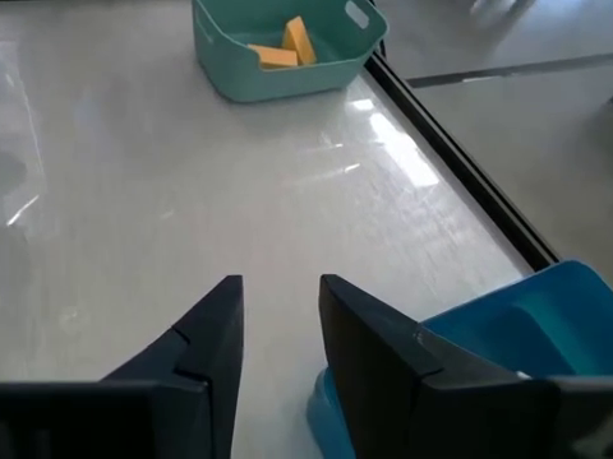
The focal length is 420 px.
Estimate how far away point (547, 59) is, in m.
2.490
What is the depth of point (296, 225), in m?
0.374
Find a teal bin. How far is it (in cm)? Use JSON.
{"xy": [235, 23], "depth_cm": 49.9}
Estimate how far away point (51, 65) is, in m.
0.433
